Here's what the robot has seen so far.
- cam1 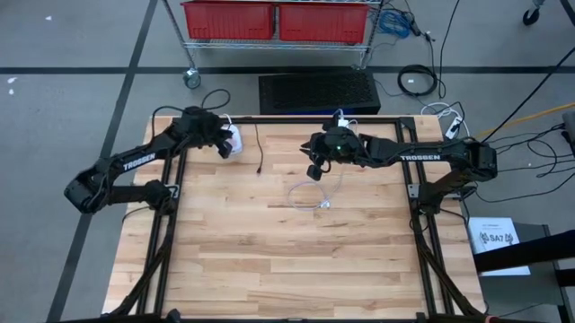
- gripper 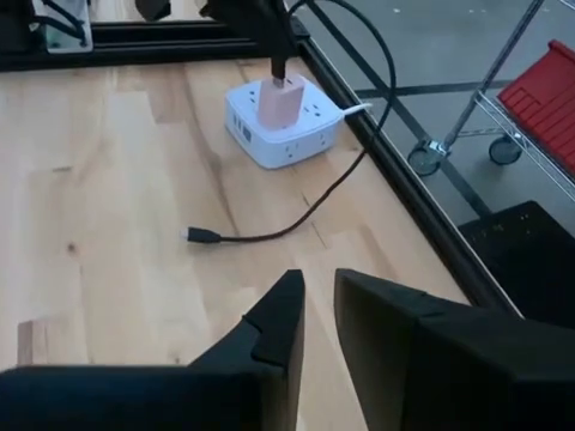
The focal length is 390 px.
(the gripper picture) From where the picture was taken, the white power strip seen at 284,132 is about 39.4 cm away.
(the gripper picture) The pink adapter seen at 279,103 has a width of 4.3 cm.
